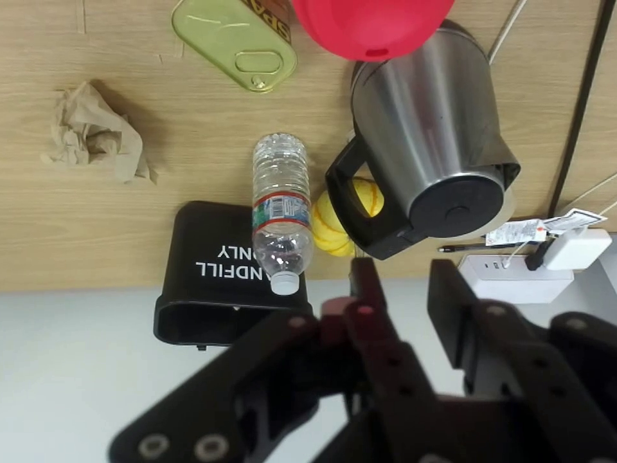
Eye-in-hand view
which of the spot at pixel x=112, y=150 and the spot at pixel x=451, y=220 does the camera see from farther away The spot at pixel x=112, y=150
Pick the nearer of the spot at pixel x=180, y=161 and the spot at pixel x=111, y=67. The spot at pixel x=111, y=67
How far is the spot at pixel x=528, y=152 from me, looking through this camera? 62.2 cm
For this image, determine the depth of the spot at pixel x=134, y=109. 53.3 cm
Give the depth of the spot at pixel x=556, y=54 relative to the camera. 50.2 cm
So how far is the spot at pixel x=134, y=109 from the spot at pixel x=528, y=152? 49.7 cm
